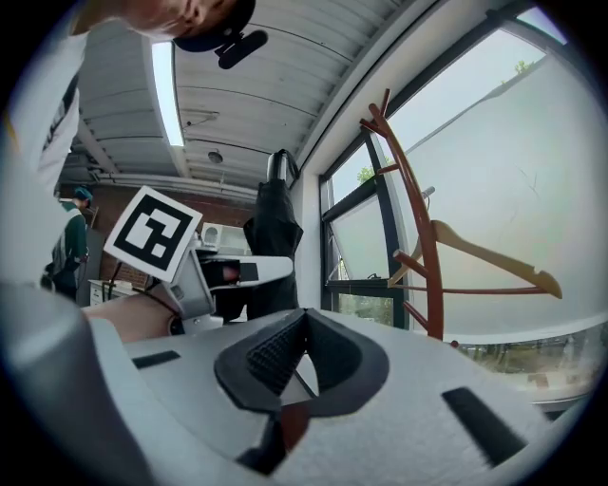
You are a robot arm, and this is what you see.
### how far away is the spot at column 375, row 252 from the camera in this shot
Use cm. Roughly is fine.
around 115cm

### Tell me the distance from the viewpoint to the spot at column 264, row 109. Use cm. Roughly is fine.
around 120cm

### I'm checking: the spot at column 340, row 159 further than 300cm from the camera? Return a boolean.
false

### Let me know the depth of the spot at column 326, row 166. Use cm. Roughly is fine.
around 172cm

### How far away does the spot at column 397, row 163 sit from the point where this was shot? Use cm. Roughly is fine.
around 29cm

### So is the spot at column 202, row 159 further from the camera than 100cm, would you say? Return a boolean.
true

